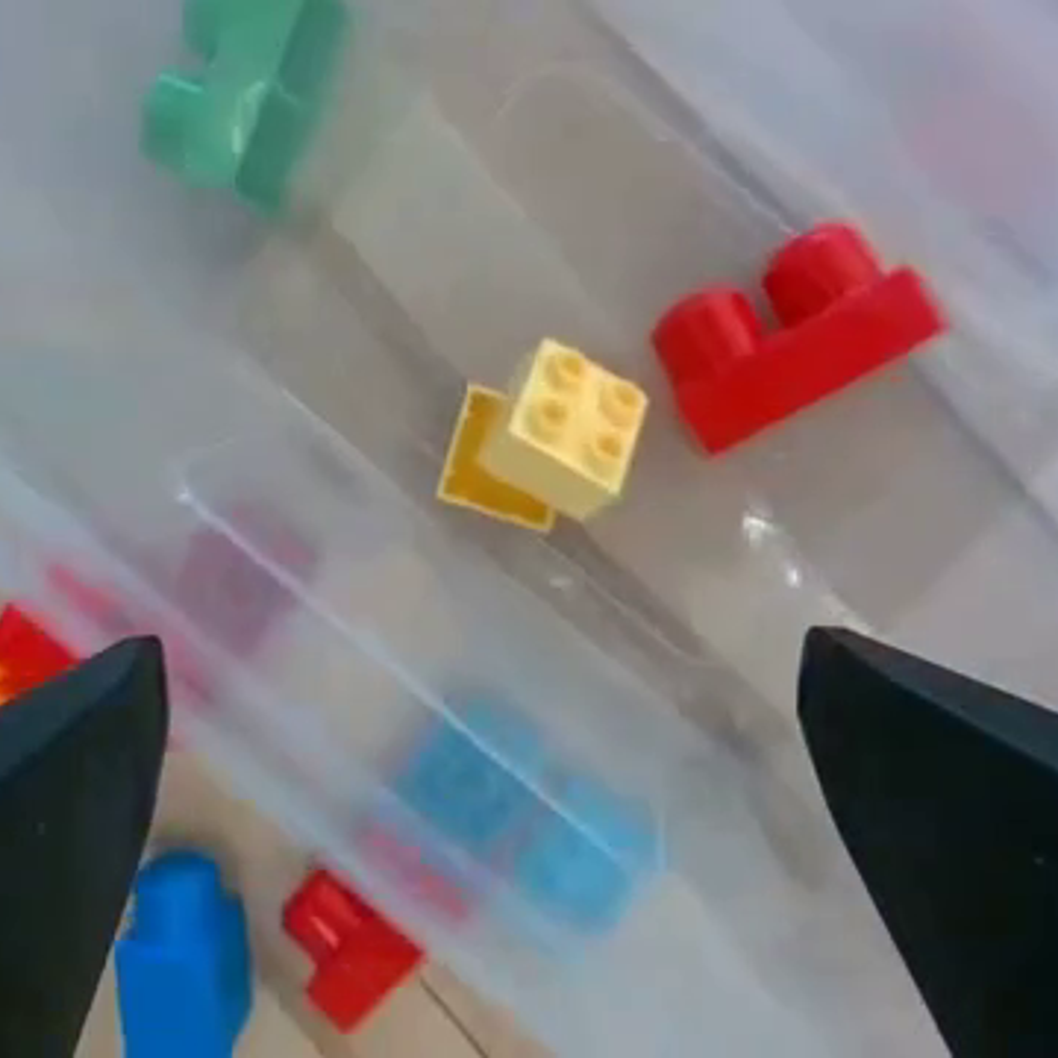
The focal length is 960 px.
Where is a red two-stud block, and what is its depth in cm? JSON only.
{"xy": [862, 312], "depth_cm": 23.0}
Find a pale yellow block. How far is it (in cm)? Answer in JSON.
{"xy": [559, 445], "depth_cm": 23.1}
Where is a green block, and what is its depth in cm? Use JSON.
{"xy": [233, 116], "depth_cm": 25.4}
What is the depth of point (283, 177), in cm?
27.4
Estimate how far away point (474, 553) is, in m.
0.288
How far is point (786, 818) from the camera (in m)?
0.282
